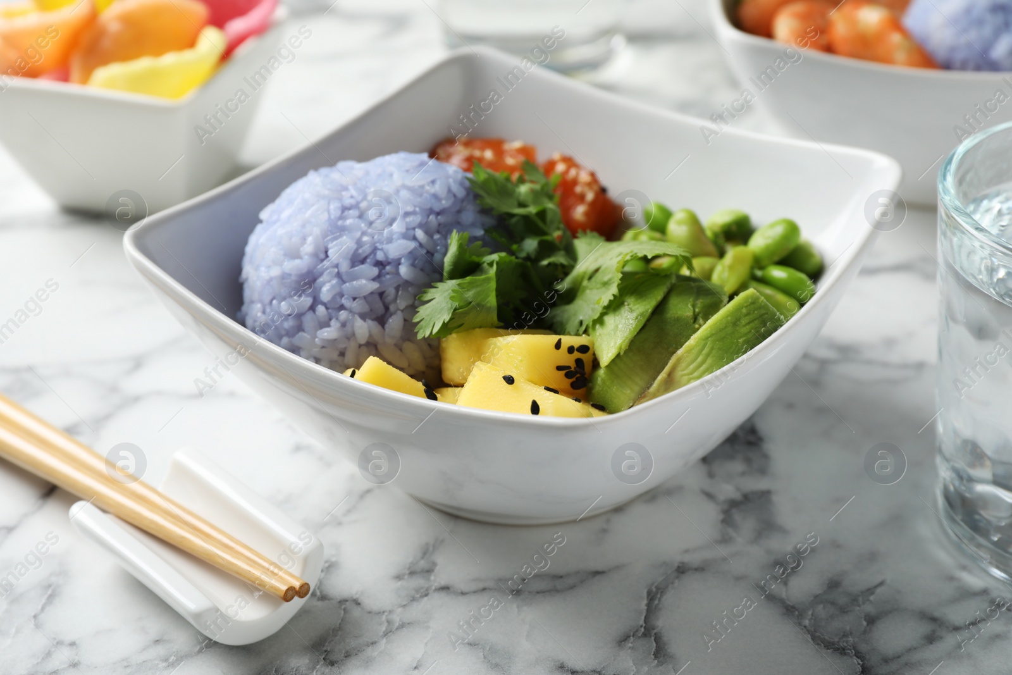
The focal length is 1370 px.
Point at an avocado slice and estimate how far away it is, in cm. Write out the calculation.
Position in the image: (718, 342)
Opposite edges: (637, 402), (771, 305)
Apparent size = sqrt((771 - 637)^2 + (402 - 305)^2) = 165 px
True size: about 3.9 cm
Depth = focal length * true size / apparent size = 1370 * 3.9 / 165 = 32.4 cm
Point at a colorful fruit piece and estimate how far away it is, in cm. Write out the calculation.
Position in the image: (517, 396)
Opposite edges: (465, 384), (602, 414)
Apparent size = sqrt((602 - 465)^2 + (414 - 384)^2) = 140 px
True size: about 3.2 cm
Depth = focal length * true size / apparent size = 1370 * 3.2 / 140 = 31.3 cm
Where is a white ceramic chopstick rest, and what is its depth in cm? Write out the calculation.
Position in the image: (197, 577)
Opposite edges: (78, 502), (315, 585)
Apparent size = sqrt((315 - 78)^2 + (585 - 502)^2) = 251 px
True size: about 5.9 cm
Depth = focal length * true size / apparent size = 1370 * 5.9 / 251 = 32.2 cm
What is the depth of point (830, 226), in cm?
37.2
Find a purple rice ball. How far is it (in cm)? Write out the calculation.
Position in the image: (355, 259)
Opposite edges: (266, 338), (456, 168)
Apparent size = sqrt((456 - 266)^2 + (338 - 168)^2) = 255 px
True size: about 6.5 cm
Depth = focal length * true size / apparent size = 1370 * 6.5 / 255 = 34.9 cm
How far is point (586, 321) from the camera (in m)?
0.335
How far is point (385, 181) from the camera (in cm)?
36.1
